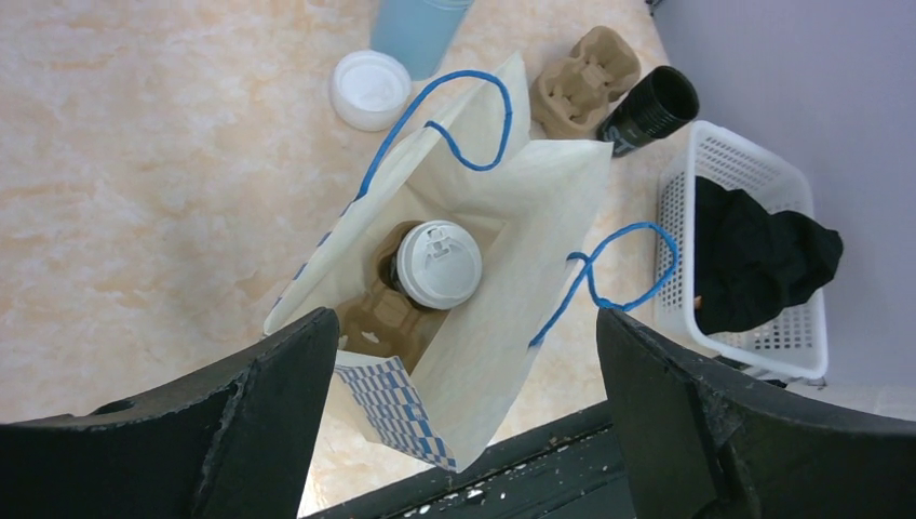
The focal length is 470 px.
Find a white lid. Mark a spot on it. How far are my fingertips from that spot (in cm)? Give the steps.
Where the fingertips would meet: pixel (465, 320), depth: about 14.9 cm
White lid: pixel (440, 262), depth: about 46.7 cm
Ahead = object depth - fingertip depth = 46.7 - 14.9 = 31.8 cm
Right of the fingertips: about -2.6 cm
Down from the fingertips: about -1.7 cm
Distance = sqrt(ahead^2 + right^2 + down^2) = sqrt(31.8^2 + (-2.6)^2 + (-1.7)^2) = 32.0 cm
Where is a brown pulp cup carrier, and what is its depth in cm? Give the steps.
Position in the image: (583, 81)
Opposite edges: (556, 62), (608, 107)
Apparent size = sqrt((608 - 556)^2 + (107 - 62)^2) = 69 px
True size: about 10.1 cm
Depth = focal length * true size / apparent size = 470 * 10.1 / 69 = 68.8 cm
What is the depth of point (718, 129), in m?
0.700
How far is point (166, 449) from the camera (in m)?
0.064
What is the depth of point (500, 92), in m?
0.337
